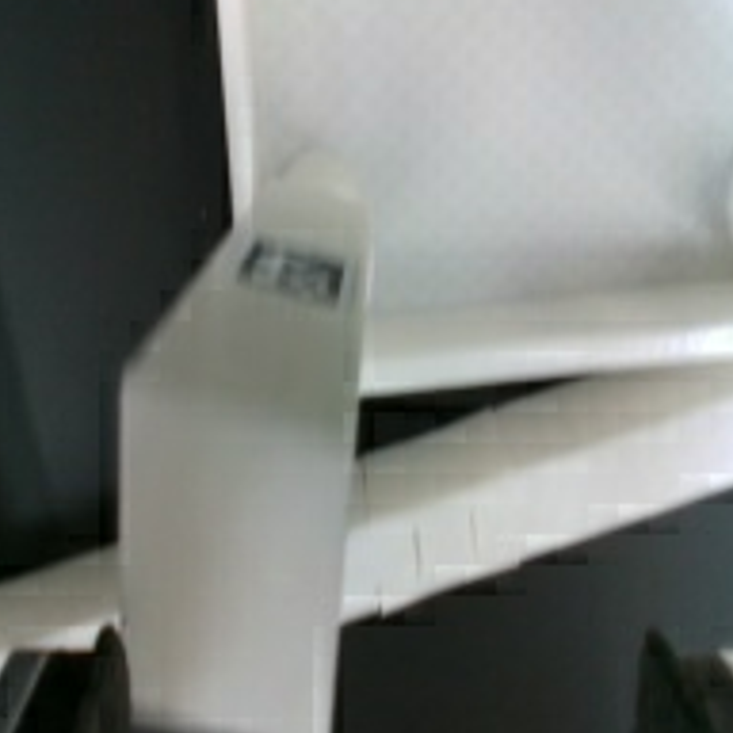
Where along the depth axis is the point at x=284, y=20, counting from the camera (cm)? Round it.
Approximately 20 centimetres

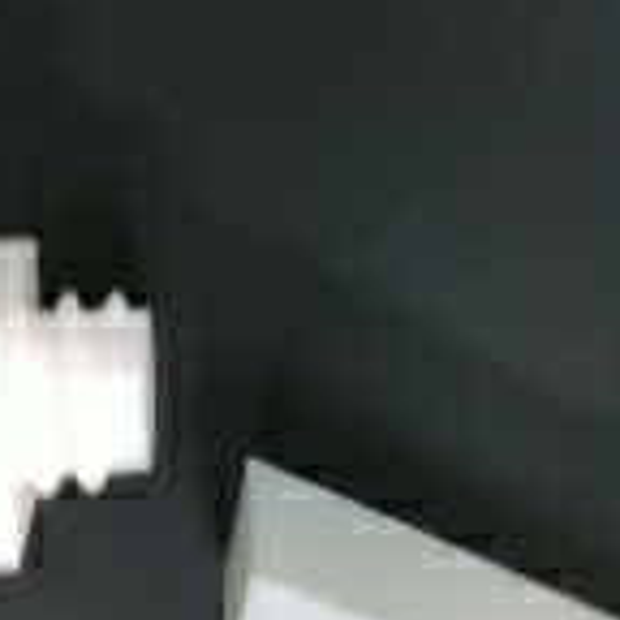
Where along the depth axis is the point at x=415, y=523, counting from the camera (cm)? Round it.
Approximately 18 centimetres

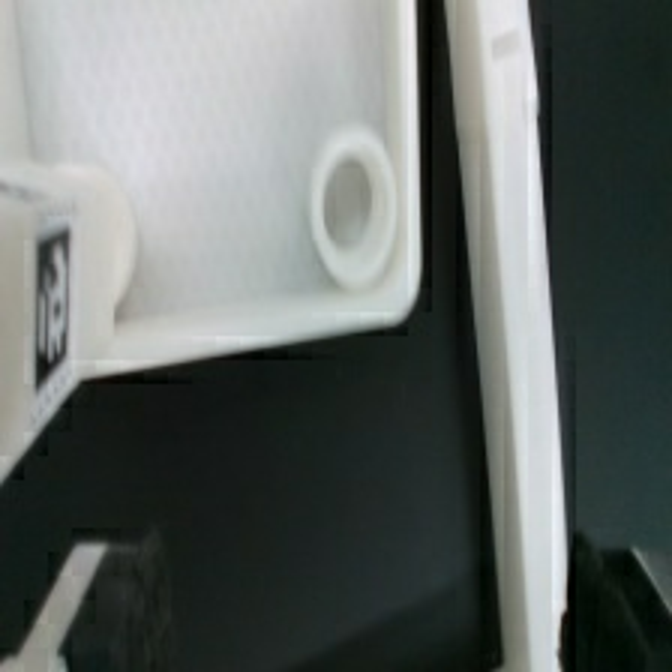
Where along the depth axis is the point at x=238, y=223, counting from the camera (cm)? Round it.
Approximately 20 centimetres

